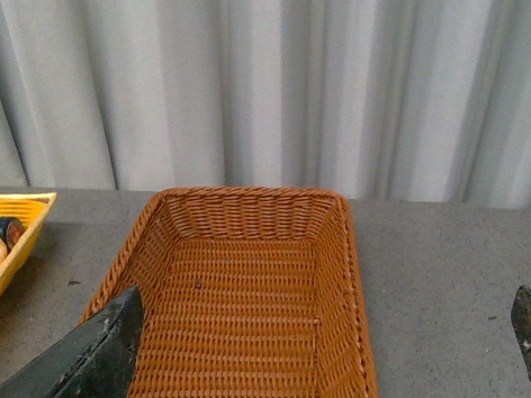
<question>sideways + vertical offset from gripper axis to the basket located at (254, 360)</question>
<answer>Left by 3.3 cm; down by 26.6 cm</answer>
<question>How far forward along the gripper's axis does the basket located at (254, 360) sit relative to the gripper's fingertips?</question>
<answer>20.4 cm</answer>
